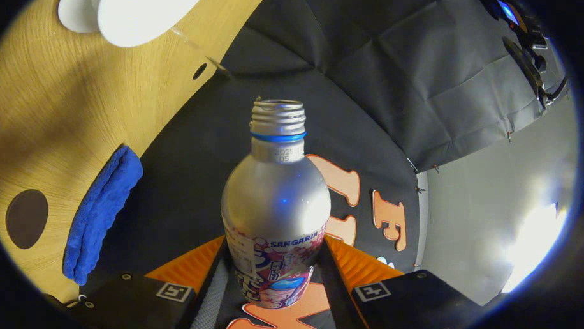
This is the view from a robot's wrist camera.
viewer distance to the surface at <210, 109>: 53 centimetres
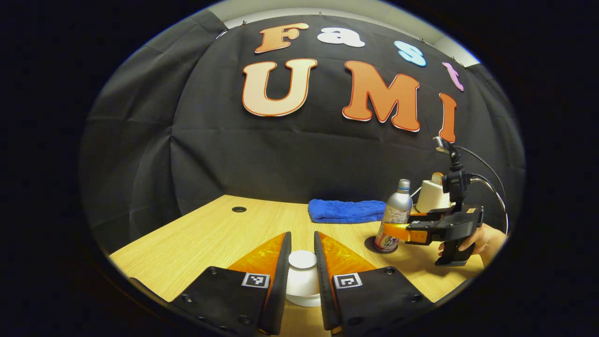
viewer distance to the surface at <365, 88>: 46 centimetres
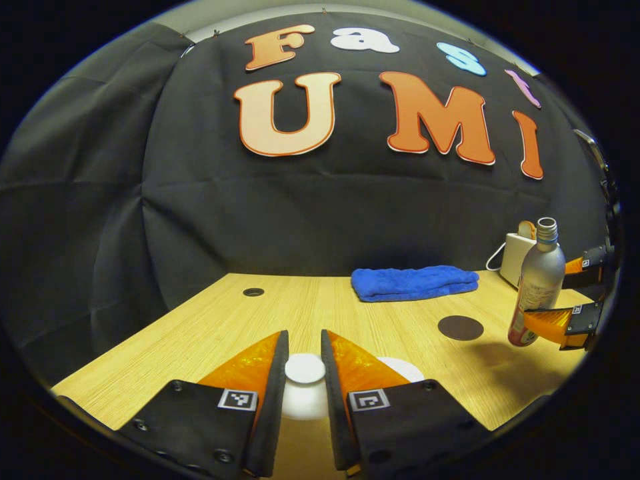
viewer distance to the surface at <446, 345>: 27 centimetres
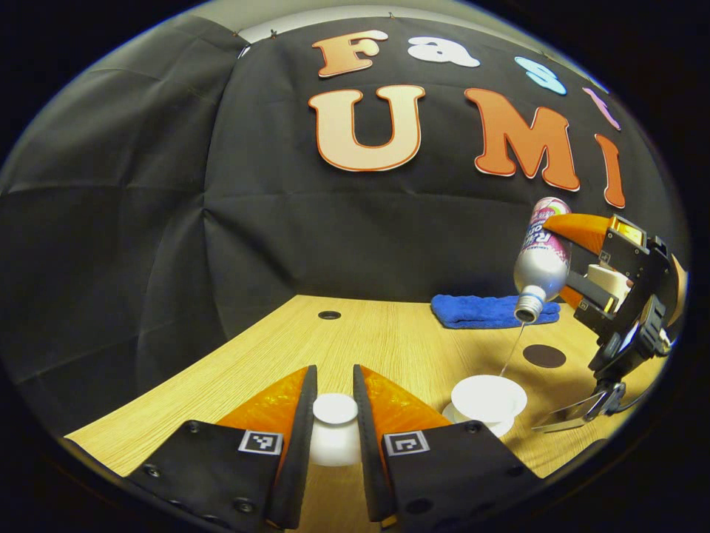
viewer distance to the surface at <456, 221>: 57 centimetres
